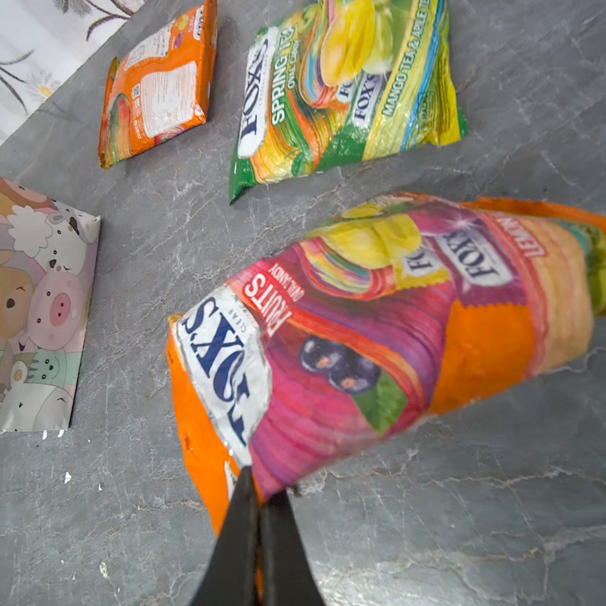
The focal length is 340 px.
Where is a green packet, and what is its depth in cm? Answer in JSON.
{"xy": [348, 95], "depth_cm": 19.4}
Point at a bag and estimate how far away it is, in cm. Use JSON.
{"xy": [433, 299], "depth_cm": 8.7}
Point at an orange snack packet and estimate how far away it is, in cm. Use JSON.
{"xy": [160, 85], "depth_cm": 32.8}
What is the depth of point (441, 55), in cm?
18.2
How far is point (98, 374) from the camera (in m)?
0.320
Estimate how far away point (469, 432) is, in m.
0.155
